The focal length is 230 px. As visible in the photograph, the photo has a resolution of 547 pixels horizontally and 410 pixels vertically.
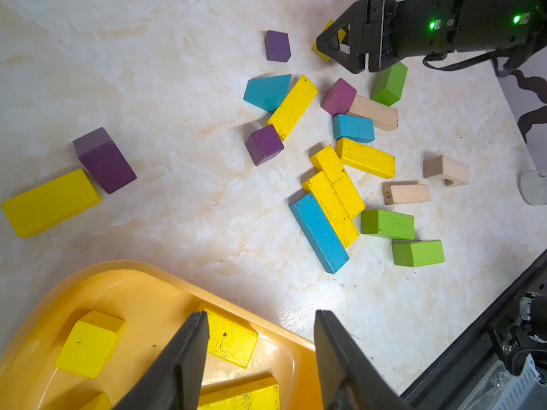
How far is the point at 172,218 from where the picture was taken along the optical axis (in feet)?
0.747

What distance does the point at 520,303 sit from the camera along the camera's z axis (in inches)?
15.88

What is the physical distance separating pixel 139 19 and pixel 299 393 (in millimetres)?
411

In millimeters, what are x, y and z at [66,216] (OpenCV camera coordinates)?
(-178, 9, 185)

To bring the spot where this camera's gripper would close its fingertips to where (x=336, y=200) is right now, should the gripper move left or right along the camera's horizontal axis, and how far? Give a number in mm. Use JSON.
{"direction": "right", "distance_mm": 84}

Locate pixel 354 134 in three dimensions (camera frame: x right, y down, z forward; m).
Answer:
(0.110, -0.091, 0.321)

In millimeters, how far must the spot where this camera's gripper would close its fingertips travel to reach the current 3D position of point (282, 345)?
179

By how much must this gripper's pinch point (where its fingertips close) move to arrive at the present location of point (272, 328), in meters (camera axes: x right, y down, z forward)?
(0.005, 0.044, 0.088)

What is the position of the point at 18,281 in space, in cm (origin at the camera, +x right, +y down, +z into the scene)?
(-20.7, 5.8, 17.5)

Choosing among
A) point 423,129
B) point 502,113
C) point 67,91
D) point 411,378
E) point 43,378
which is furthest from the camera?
point 502,113

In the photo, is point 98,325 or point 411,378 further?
point 411,378

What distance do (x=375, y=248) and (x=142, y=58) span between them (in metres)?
0.359

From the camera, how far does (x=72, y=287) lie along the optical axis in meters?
0.143

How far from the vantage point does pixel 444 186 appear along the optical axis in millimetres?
399

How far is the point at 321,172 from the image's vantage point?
29.0 cm

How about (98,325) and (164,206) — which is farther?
(164,206)

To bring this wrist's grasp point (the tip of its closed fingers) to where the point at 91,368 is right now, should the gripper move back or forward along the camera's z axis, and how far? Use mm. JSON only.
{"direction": "forward", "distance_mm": 65}

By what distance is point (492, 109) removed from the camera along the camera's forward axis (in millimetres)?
497

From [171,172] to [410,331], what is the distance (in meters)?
0.359

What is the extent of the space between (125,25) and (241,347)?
0.332m

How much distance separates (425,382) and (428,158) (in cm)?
30.5

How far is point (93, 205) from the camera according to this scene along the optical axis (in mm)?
201

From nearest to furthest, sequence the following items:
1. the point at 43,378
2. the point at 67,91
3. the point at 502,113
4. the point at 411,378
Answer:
the point at 43,378 → the point at 67,91 → the point at 411,378 → the point at 502,113

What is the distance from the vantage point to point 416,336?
0.329 m

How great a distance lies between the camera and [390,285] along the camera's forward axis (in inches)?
12.80

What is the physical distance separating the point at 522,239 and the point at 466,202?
0.503ft

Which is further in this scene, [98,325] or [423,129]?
[423,129]
